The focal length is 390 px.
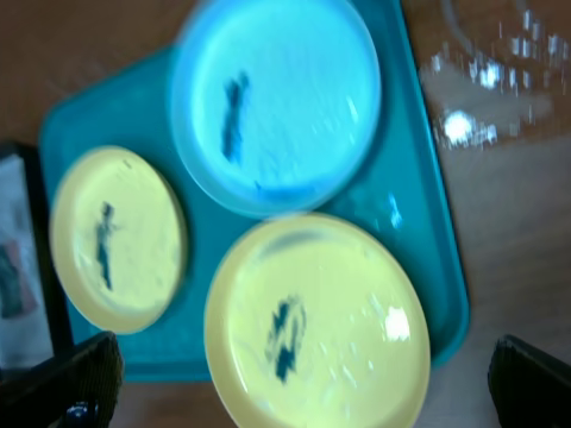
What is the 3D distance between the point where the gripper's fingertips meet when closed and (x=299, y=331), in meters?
0.222

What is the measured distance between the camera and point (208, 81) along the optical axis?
0.335 metres

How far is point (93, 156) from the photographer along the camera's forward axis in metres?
0.406

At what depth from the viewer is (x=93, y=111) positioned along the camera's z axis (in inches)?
16.80

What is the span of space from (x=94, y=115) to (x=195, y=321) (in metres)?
0.248

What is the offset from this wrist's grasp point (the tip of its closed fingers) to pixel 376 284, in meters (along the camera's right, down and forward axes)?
(0.063, 0.017, 0.185)

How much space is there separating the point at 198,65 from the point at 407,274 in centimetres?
24.3

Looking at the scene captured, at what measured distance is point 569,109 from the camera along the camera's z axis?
22.8 centimetres

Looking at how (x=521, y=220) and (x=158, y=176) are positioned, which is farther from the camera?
(x=158, y=176)

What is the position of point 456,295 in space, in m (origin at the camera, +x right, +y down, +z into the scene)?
(0.117, 0.056, 0.259)

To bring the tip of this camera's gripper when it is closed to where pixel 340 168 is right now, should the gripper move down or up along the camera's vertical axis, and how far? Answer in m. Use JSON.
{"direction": "up", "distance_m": 0.069}

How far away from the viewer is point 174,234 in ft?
1.229

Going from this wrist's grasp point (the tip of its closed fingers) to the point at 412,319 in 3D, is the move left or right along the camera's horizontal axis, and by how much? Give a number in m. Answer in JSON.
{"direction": "right", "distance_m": 0.083}

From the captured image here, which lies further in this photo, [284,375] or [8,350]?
[8,350]

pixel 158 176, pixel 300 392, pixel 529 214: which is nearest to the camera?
pixel 529 214

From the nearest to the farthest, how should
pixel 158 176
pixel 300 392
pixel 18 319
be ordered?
pixel 300 392
pixel 158 176
pixel 18 319

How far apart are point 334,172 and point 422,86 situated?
88 mm

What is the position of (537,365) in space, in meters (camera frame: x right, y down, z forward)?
(0.050, 0.030, 0.074)

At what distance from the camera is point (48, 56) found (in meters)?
0.463

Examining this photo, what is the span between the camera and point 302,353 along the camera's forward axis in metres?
0.307

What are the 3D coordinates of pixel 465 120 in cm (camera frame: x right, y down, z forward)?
(12.3, -6.3, 25.6)

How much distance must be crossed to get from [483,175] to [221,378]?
259mm

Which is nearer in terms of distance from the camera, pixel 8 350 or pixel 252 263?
pixel 252 263

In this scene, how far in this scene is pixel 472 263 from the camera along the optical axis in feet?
0.840

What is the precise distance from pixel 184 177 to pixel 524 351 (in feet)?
1.083

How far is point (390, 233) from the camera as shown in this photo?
280 millimetres

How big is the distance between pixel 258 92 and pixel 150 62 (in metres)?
0.133
